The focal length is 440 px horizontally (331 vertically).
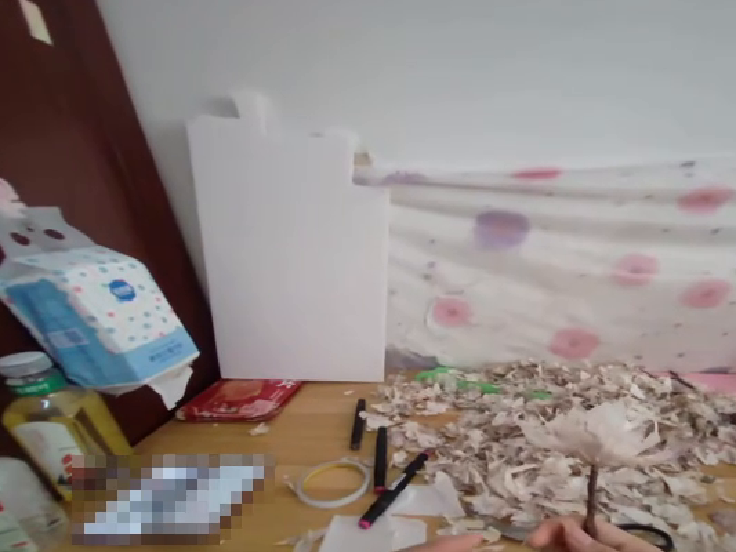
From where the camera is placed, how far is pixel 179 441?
0.658 metres

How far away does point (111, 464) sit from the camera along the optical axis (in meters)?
0.582

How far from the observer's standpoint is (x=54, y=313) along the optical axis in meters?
0.546

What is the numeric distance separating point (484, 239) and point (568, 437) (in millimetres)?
593

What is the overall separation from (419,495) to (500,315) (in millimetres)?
455

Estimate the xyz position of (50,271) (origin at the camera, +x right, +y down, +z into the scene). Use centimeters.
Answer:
(-31.3, 0.5, 53.3)

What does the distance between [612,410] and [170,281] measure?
0.743m

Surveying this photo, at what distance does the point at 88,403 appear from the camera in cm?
56.6

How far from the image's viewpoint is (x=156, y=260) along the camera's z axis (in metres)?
0.775

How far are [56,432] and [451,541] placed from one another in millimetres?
513

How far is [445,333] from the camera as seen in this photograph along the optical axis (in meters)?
0.825

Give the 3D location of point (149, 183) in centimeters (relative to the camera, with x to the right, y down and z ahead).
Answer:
(-30.5, -16.4, 77.8)

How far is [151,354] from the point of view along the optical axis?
0.581m

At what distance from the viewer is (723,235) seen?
0.648 meters

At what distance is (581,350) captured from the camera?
79.9 centimetres

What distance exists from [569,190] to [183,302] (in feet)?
2.245

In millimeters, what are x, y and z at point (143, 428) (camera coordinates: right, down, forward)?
(-338, 316, 700)
